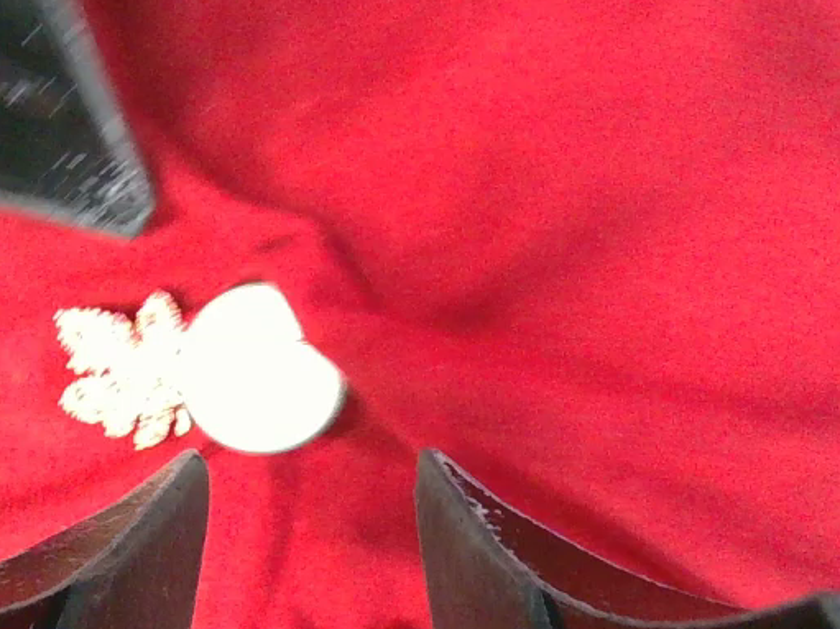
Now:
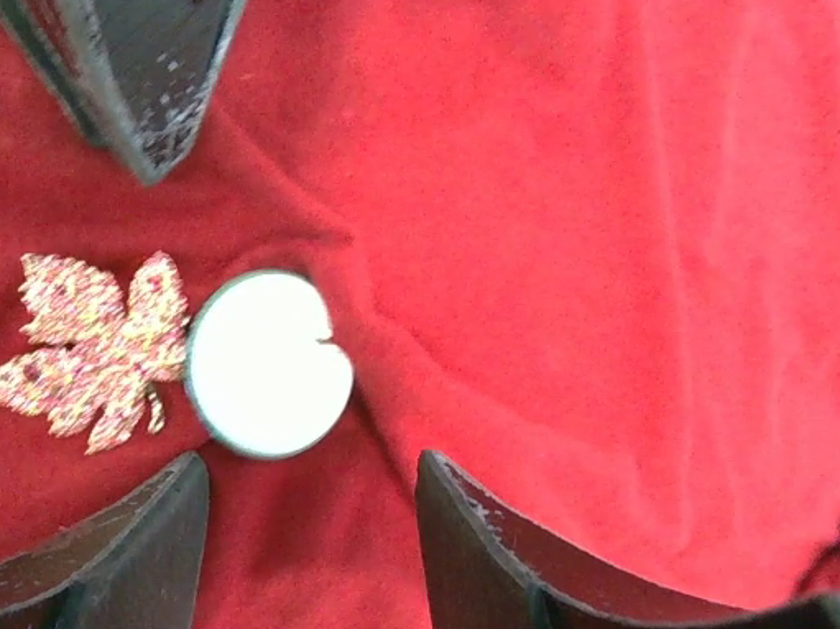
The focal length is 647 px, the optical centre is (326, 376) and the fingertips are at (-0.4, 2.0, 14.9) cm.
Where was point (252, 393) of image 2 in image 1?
[238, 395]
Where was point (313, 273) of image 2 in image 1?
[285, 278]
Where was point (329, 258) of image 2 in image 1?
[299, 260]
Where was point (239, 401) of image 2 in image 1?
[230, 406]
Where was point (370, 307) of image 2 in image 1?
[347, 299]
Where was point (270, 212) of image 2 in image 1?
[238, 232]
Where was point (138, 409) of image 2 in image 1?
[168, 414]
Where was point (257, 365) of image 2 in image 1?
[238, 371]
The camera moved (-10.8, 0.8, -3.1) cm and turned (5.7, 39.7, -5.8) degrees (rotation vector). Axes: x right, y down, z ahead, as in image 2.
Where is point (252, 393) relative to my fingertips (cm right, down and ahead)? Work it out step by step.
In image 1: (238, 395)
Lens distortion: small
With the camera's turn undone = (238, 395) rotated by (-5.7, -39.7, 5.8) degrees = (-390, 443)
Shift in x = -390 − 252 = -642 px
Pixels from centre = -390 − 326 = -716 px
Depth = (focal length × move right − pixels from centre × move ahead) / shift = (647 × (-10.8) − (-716) × (-3.1)) / (-642) = (-6987.6 − 2219.6) / (-642) = -9207.2 / (-642) = 14.3 cm
Right of the camera = (x − centre x) × depth / focal length = (252 − 326) × 14.3 / 647 = -1.6 cm
Down from the camera = (y − centre y) × depth / focal length = (393 − 376) × 14.3 / 647 = 0.4 cm
Offset = (right, down, depth) − fingertips = (-1.6, 0.4, 14.3) − (-0.4, 2.0, 14.9) = (-1.2, -1.6, -0.6) cm
Is that point where the fingertips would close? maybe
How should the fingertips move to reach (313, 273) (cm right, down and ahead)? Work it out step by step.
In image 1: (285, 278)
Lens distortion: small
With the camera's turn undone = (285, 278) rotated by (-5.7, -39.7, 5.8) degrees = (-266, 289)
Shift in x = -266 − 313 = -579 px
Pixels from centre = -266 − 326 = -592 px
Depth = (focal length × move right − pixels from centre × move ahead) / shift = (647 × (-10.8) − (-592) × (-3.1)) / (-579) = (-6987.6 − 1835.2) / (-579) = -8822.8 / (-579) = 15.2 cm
Right of the camera = (x − centre x) × depth / focal length = (313 − 326) × 15.2 / 647 = -0.3 cm
Down from the camera = (y − centre y) × depth / focal length = (273 − 376) × 15.2 / 647 = -2.4 cm
Offset = (right, down, depth) − fingertips = (-0.3, -2.4, 15.2) − (-0.4, 2.0, 14.9) = (0.1, -4.4, 0.3) cm
Is that point where the fingertips would close? no
